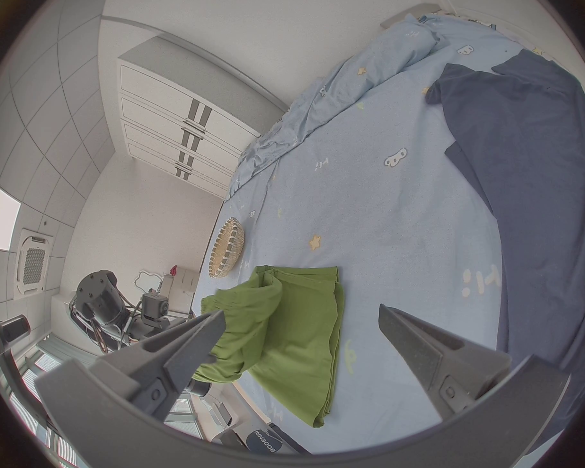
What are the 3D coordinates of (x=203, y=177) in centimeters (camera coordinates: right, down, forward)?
(-123.2, -77.0, 208.5)

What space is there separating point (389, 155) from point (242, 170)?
0.96 meters

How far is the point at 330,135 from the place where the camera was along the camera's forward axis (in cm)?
47.6

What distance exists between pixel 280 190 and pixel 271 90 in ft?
4.66

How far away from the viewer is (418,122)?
240 millimetres

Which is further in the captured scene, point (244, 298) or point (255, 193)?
point (255, 193)

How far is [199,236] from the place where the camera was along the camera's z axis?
3.36 metres

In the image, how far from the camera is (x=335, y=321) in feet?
0.81

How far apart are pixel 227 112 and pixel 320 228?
1341mm

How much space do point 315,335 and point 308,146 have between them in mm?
580

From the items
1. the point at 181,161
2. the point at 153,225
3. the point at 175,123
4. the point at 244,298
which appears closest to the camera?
the point at 244,298

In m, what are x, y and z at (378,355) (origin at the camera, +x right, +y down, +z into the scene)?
(0.117, 0.167, 0.182)

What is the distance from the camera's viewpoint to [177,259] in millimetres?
3018

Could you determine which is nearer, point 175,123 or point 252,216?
point 252,216

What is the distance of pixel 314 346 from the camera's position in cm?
25.3

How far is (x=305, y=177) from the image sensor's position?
1.638ft

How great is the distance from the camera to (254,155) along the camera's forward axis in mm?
941

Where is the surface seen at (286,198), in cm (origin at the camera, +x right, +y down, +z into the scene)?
(-2.0, -11.7, 54.3)

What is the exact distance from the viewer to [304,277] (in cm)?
33.2

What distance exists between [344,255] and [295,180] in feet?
1.13

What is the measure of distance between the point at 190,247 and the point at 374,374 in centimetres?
380.9

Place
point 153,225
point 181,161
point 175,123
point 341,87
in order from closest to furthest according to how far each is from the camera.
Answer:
point 341,87
point 175,123
point 181,161
point 153,225
